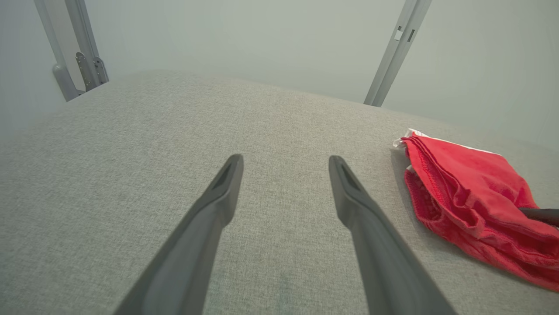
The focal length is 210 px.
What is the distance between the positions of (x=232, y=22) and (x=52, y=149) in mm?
593

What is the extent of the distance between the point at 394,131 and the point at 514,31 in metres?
0.65

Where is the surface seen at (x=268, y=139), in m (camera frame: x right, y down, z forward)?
(-0.014, -0.013, 0.276)

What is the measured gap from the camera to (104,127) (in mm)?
256

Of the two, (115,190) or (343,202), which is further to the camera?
(115,190)

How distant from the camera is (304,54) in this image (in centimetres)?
68.6

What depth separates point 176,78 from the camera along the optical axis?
40.7 cm

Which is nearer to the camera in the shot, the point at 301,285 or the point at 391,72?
the point at 301,285

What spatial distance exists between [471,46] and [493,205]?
71.3 cm

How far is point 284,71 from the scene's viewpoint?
0.72m

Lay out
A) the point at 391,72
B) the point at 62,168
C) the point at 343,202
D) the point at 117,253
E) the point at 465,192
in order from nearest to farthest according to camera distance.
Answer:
the point at 343,202 → the point at 117,253 → the point at 465,192 → the point at 62,168 → the point at 391,72

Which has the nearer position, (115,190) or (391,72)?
(115,190)

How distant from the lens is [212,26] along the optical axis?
0.66 meters

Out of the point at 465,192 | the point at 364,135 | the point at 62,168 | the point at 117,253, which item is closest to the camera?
the point at 117,253

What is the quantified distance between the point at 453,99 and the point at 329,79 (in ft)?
1.46

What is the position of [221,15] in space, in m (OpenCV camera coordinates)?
(-0.178, -0.410, 0.642)

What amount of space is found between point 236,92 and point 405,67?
0.60m

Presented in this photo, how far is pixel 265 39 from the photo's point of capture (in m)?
0.67

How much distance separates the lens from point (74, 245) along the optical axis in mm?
153

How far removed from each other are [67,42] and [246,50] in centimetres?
60.3

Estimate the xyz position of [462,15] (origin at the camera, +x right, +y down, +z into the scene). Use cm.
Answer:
(52.9, -38.7, 58.6)

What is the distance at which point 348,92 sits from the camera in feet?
2.44

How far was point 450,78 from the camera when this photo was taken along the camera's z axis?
2.259 feet
